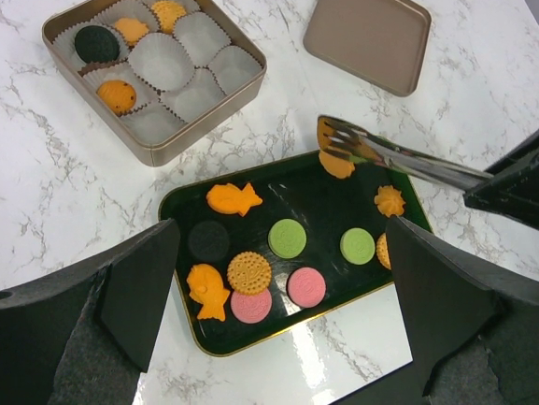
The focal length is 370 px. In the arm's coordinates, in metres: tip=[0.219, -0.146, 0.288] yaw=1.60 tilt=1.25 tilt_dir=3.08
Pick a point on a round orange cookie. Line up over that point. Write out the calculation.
Round orange cookie: pixel (248, 269)
Going straight down, the gripper lands at: (220, 282)
Offset right in the image ≈ 0.029 m
Offset up in the image ≈ 0.014 m
Image right, in the arm's axes = (cos(yaw), sin(yaw)) = (cos(1.60), sin(1.60)) = (-0.029, 1.000)
Image up, in the arm's axes = (-sin(yaw), cos(yaw)) = (-1.000, -0.029)
Move = offset right × image right + offset up × image up = 0.029 × (-0.029, 1.000) + 0.014 × (-1.000, -0.029) = (-0.015, 0.029) m
Target = tip + move = (0.219, -0.146) + (-0.015, 0.029) = (0.204, -0.117) m
Length of the move = √((-0.015)² + 0.029²) = 0.033 m
Lined up already (within 0.02 m)? 0.033 ≥ 0.02, so no
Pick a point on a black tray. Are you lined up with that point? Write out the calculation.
Black tray: pixel (294, 187)
Going straight down, the gripper lands at: (220, 282)
Offset right in the image ≈ 0.085 m
Offset up in the image ≈ 0.117 m
Image right, in the arm's axes = (cos(yaw), sin(yaw)) = (cos(1.60), sin(1.60)) = (-0.029, 1.000)
Image up, in the arm's axes = (-sin(yaw), cos(yaw)) = (-1.000, -0.029)
Move = offset right × image right + offset up × image up = 0.085 × (-0.029, 1.000) + 0.117 × (-1.000, -0.029) = (-0.119, 0.082) m
Target = tip + move = (0.219, -0.146) + (-0.119, 0.082) = (0.100, -0.064) m
Length of the move = √((-0.119)² + 0.082²) = 0.145 m
Lined up (within 0.02 m)? 0.145 ≥ 0.02, so no
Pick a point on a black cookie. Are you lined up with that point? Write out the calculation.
Black cookie: pixel (95, 42)
Going straight down, the gripper lands at: (220, 282)
Offset right in the image ≈ -0.160 m
Offset up in the image ≈ 0.263 m
Image right, in the arm's axes = (cos(yaw), sin(yaw)) = (cos(1.60), sin(1.60)) = (-0.029, 1.000)
Image up, in the arm's axes = (-sin(yaw), cos(yaw)) = (-1.000, -0.029)
Move = offset right × image right + offset up × image up = -0.160 × (-0.029, 1.000) + 0.263 × (-1.000, -0.029) = (-0.258, -0.168) m
Target = tip + move = (0.219, -0.146) + (-0.258, -0.168) = (-0.039, -0.314) m
Length of the move = √((-0.258)² + (-0.168)²) = 0.308 m
Lined up (within 0.02 m)? 0.308 ≥ 0.02, so no
